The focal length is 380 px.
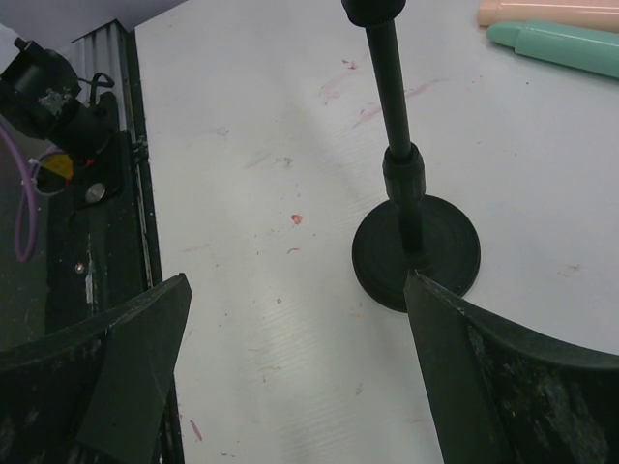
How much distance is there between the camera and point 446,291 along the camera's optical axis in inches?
4.87

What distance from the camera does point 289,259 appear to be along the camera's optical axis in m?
0.373

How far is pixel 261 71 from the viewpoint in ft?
1.650

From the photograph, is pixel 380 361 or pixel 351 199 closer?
pixel 380 361

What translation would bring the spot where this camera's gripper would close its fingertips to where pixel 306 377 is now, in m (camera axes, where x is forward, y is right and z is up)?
(0.172, 0.001, -0.102)

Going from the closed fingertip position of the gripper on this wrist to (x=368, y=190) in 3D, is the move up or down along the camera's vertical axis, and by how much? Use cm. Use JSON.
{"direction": "up", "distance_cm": 6.3}

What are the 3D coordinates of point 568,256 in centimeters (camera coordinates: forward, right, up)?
(30.4, 20.7, -1.8)

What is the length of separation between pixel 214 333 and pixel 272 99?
11.43 inches

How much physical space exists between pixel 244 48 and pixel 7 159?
401 millimetres

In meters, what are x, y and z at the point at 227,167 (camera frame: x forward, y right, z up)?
(0.446, -0.099, 0.078)

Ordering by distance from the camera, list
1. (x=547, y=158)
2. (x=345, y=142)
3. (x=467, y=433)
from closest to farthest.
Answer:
(x=467, y=433), (x=547, y=158), (x=345, y=142)

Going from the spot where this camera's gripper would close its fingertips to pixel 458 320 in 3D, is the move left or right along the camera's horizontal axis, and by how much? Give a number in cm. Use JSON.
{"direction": "right", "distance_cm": 4.3}

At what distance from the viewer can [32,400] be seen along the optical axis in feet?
0.216

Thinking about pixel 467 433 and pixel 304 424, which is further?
pixel 304 424

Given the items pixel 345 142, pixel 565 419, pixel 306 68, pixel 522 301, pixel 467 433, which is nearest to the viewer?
pixel 565 419

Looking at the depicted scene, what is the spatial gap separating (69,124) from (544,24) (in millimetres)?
540

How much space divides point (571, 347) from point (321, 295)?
27.7 cm

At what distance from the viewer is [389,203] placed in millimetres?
355

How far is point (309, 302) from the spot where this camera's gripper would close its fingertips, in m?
0.204

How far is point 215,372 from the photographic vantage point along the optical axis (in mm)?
345

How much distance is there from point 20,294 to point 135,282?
0.531 feet

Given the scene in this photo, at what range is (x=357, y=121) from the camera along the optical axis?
1.387ft

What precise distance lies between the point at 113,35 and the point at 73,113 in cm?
27.6

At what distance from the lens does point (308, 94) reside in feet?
1.513

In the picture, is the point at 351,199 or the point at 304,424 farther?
the point at 351,199

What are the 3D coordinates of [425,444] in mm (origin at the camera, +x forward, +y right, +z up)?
(277, 83, -155)

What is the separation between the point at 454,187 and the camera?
0.357 metres
